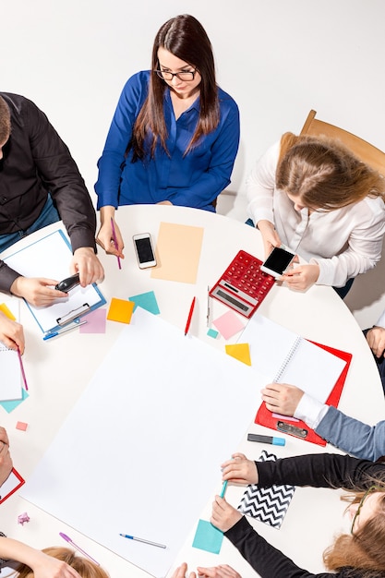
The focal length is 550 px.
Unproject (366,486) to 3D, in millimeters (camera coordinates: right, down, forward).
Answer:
(435, 494, 1368)

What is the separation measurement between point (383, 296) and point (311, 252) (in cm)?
74

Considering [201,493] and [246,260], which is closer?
[201,493]

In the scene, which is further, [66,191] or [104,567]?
[66,191]

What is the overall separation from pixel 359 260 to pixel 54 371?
1.03 metres

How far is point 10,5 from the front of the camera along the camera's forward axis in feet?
9.64

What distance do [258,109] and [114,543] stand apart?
2277mm

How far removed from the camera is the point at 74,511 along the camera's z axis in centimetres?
133

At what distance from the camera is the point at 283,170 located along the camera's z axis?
5.29 feet

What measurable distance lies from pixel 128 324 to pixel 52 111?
166 centimetres

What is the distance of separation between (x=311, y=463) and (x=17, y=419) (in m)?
0.76

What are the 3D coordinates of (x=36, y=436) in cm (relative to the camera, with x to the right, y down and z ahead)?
(-40, 38, 140)

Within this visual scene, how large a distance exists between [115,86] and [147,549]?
230cm

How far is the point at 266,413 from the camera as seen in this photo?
4.81 ft

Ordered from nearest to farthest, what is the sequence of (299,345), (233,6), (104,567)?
(104,567) < (299,345) < (233,6)

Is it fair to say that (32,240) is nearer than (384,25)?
Yes

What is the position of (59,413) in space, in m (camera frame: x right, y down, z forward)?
(-0.35, 0.32, 1.43)

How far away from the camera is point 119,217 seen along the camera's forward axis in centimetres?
173

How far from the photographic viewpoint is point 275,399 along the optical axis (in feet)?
4.79

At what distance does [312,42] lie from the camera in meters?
3.02

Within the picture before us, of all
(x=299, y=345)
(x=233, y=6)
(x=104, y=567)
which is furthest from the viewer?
(x=233, y=6)

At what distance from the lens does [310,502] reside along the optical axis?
4.49 feet

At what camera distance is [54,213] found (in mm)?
1965
